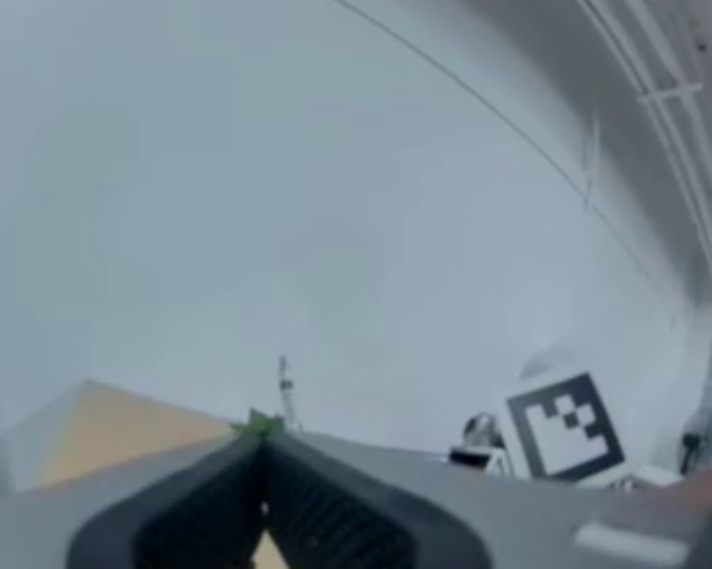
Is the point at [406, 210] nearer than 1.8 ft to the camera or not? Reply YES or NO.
NO.
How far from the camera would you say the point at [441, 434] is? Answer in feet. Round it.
4 ft.
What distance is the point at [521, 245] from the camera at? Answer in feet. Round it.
5 ft.
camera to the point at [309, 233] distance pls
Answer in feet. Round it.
3 ft.
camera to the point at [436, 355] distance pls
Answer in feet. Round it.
4 ft.
